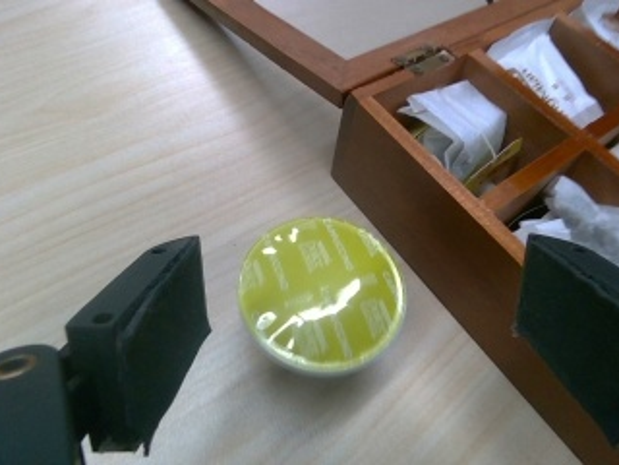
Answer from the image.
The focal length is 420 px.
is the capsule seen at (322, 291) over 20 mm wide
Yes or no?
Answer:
yes
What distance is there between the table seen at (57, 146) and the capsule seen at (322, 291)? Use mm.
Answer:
Straight line: 148 mm.
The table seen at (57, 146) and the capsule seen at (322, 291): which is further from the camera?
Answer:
The table, by depth.
